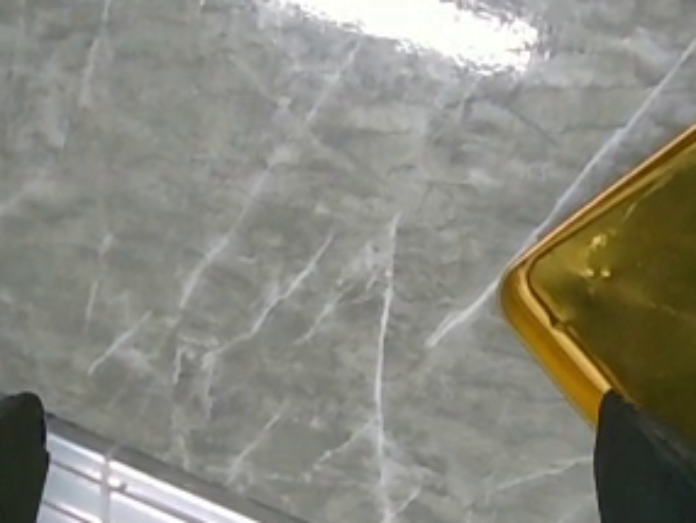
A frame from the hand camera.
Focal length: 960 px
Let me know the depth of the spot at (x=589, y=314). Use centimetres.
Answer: about 29.7 cm
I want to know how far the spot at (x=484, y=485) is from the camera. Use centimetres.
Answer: about 34.6 cm
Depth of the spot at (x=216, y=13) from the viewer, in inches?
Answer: about 11.9 in
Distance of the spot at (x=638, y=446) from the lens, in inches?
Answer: about 4.9 in
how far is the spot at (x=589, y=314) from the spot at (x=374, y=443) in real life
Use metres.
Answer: about 0.103 m
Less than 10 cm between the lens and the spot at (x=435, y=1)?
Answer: no
